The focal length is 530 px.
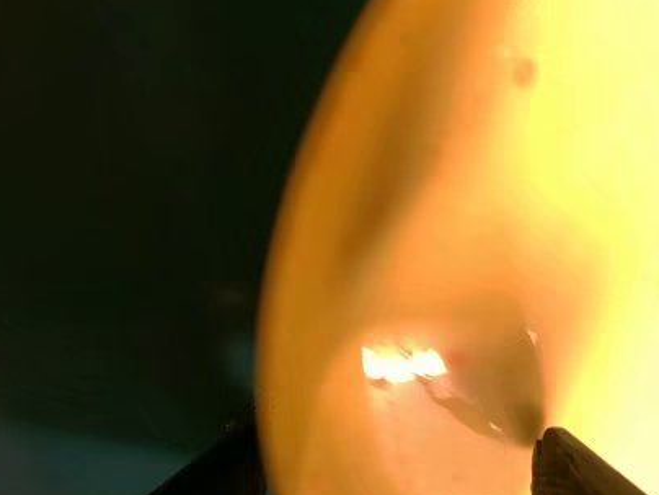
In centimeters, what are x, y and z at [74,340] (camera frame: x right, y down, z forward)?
(-4.0, 1.5, 8.9)

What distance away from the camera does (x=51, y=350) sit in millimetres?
90

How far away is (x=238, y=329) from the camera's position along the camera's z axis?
87 millimetres

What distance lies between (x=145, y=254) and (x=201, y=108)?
0.92 inches

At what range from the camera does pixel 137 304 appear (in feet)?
0.280

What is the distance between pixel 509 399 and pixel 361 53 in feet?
0.205

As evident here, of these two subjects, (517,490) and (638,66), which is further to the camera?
(517,490)

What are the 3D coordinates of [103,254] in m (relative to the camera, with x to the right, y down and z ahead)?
(-0.033, 0.001, 0.083)

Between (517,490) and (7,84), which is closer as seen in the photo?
(7,84)

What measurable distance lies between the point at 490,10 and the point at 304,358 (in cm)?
5.9

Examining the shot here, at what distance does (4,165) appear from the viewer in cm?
7.9

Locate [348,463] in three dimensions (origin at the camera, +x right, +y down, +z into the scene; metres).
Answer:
(0.003, 0.038, 0.093)

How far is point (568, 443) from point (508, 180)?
4.3 centimetres

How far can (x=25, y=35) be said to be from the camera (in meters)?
0.073

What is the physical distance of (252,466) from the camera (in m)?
0.088

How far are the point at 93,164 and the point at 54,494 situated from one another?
0.206 ft

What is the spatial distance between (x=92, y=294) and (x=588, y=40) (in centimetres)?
8.2

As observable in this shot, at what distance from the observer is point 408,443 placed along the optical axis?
92 millimetres

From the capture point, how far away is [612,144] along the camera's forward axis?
7.7cm

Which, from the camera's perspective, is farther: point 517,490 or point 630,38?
point 517,490

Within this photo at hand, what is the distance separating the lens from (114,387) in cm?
9.2
